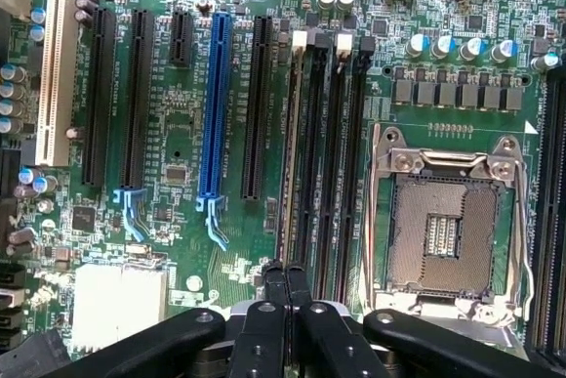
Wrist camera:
Which 3D move takes the ram near <287, 145> to the open CPU socket near <446, 228>, stated as camera left/right, up/down and forward/back distances? A rough figure will do.
Answer: Right 8 centimetres, down 4 centimetres, back 0 centimetres
Does the open CPU socket measure narrower than 3.8 centimetres?
Answer: Nope
